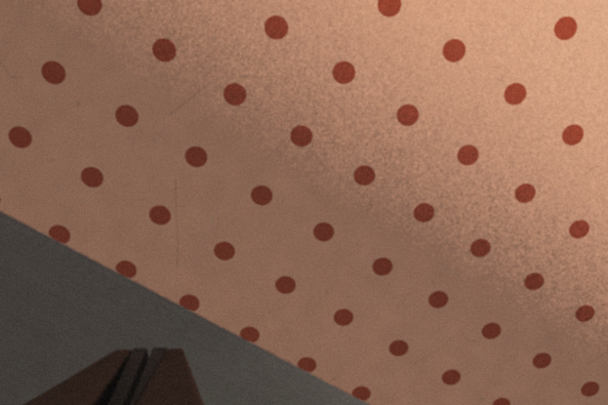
Q1. What left-right shift would put the TCP in line with the surface at (425, 268)?
(1) left by 5.9 centimeters (2) right by 5.9 centimeters
A1. (2) right by 5.9 centimeters

Q2. How far are the gripper fingertips from the surface at (327, 34)?
(1) 35.8 centimeters (2) 18.7 centimeters (3) 68.4 centimeters
A2. (2) 18.7 centimeters

Q3. The surface at (425, 268) — depth?
(1) 62.2 centimeters (2) 15.7 centimeters (3) 123.8 centimeters (4) 31.2 centimeters
A3. (4) 31.2 centimeters

Q4. Check whether the surface at (251, 319) sits less than 44 centimeters away from the jaw tips.
(1) Yes (2) No
A4. (1) Yes

